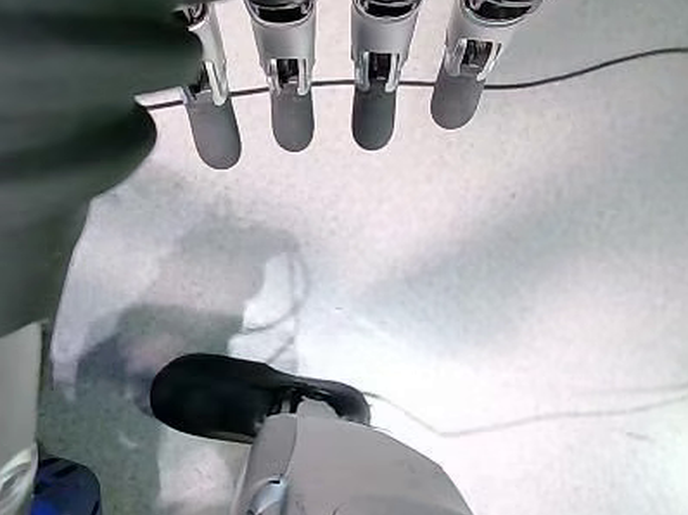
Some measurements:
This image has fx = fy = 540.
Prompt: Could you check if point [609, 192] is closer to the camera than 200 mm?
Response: no

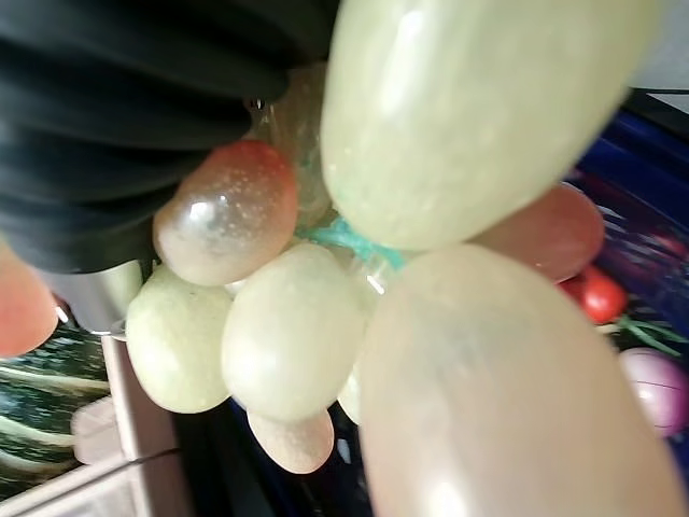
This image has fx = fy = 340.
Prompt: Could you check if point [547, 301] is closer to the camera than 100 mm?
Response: yes

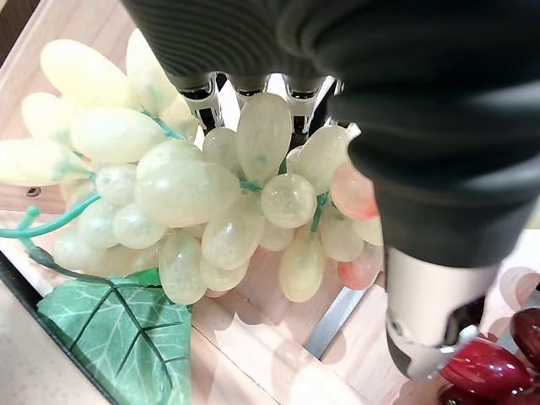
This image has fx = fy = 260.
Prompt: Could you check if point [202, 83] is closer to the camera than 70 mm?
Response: no

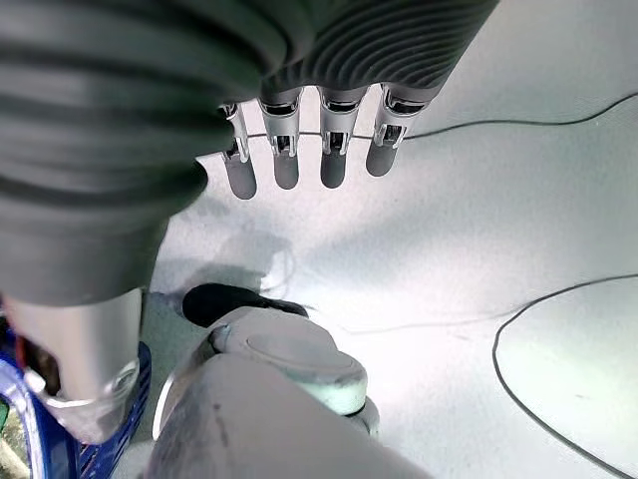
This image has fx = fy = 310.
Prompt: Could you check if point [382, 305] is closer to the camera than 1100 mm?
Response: yes

